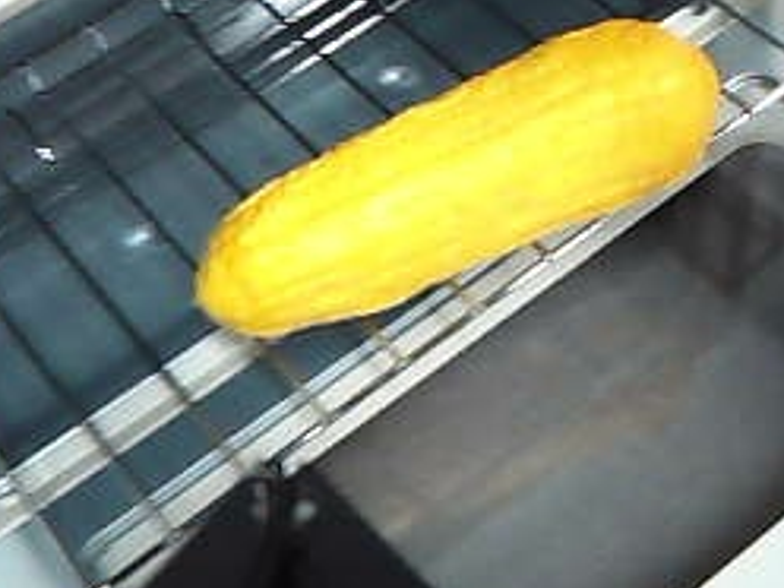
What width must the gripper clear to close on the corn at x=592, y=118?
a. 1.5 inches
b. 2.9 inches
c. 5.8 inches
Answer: a
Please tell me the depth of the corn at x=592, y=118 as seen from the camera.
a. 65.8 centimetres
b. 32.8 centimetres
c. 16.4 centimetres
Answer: b
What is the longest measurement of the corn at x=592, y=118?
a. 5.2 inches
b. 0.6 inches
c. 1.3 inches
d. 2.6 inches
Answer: a
